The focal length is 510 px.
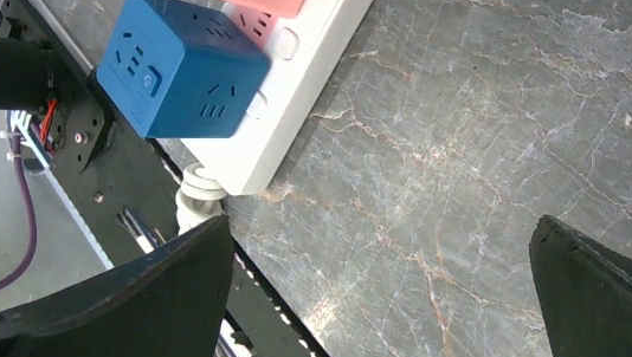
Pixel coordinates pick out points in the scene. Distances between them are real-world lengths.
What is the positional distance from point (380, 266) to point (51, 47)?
370 mm

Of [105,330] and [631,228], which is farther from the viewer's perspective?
[631,228]

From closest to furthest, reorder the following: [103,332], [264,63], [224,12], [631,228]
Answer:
[103,332], [631,228], [264,63], [224,12]

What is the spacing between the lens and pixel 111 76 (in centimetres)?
29.7

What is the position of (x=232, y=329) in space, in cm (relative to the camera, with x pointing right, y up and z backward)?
(-5.9, -11.1, -38.9)

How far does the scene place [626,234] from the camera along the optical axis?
0.219 m

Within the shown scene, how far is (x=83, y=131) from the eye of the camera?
469 mm

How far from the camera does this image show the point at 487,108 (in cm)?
25.5

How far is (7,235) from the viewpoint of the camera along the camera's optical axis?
588 mm

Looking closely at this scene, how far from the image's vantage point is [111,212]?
46.0 centimetres

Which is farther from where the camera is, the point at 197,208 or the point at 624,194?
the point at 197,208

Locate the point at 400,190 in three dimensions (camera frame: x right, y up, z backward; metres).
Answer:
(0.049, -0.007, -0.291)

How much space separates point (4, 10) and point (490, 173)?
1.658ft

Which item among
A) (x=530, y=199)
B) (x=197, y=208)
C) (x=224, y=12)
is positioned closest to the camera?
(x=530, y=199)

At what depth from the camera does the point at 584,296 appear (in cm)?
10.2

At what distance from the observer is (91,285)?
10.0cm

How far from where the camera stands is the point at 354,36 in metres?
0.302

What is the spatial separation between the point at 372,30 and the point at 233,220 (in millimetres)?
169

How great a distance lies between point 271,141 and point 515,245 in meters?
0.154

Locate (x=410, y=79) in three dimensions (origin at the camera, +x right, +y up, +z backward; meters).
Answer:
(0.053, 0.055, -0.282)

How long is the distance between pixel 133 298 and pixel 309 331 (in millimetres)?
265

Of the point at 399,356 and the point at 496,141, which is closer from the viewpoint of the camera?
the point at 496,141

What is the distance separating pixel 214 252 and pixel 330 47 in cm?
18.6
